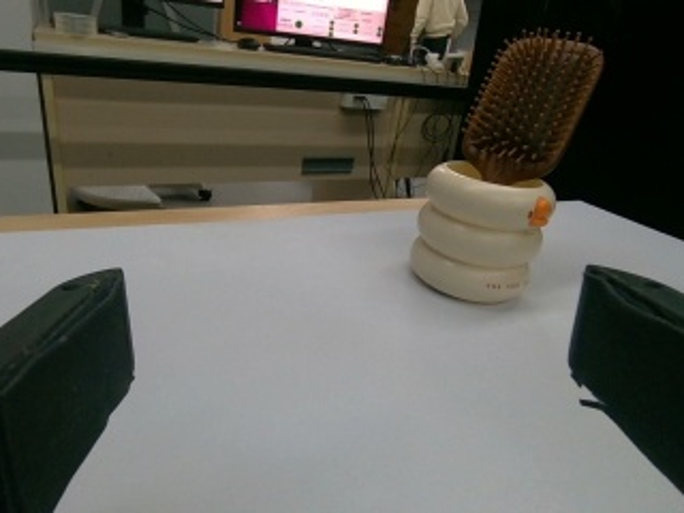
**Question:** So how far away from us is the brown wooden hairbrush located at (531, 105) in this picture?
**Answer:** 38.6 cm.

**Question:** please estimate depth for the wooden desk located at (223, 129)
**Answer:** 145.1 cm.

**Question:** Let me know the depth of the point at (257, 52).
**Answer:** 139.7 cm.

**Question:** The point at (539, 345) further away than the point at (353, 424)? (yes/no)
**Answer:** Yes.

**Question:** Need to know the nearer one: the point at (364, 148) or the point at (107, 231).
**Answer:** The point at (107, 231).

